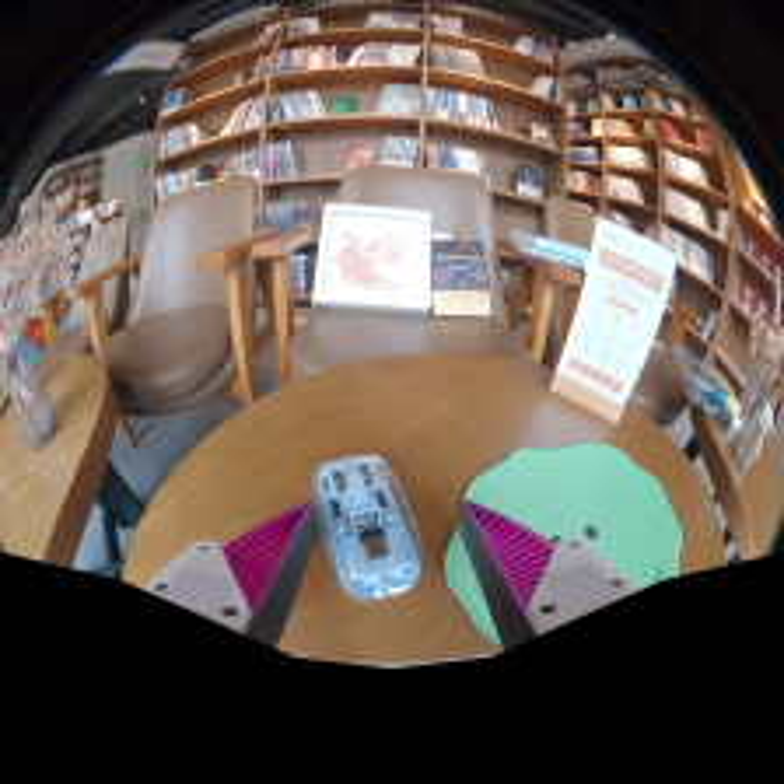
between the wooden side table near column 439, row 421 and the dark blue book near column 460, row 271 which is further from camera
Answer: The dark blue book
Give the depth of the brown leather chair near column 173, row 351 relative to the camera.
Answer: 562 mm
